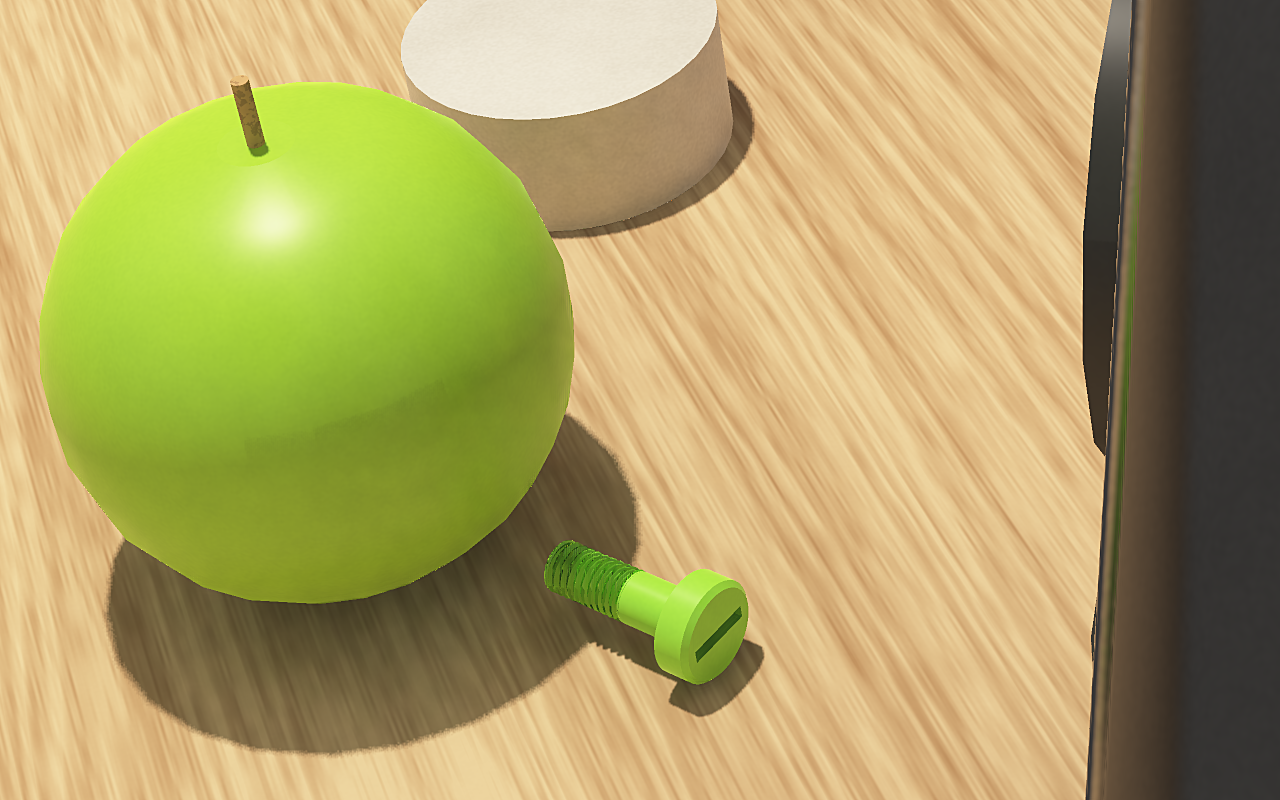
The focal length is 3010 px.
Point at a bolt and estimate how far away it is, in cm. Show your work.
Location: (658, 607)
Opposite edges: (548, 558), (740, 643)
Size in pixels = √((740 - 548)² + (643 - 558)²) = 210 px
Physical size ≈ 3.0 cm
Distance = focal length × physical size / size in pixels = 3010 × 3.0 / 210 = 43.0 cm
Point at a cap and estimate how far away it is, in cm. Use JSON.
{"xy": [580, 96], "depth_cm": 48.8}
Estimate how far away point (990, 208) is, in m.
0.488
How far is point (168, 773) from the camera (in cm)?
41.5
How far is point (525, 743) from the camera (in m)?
0.410
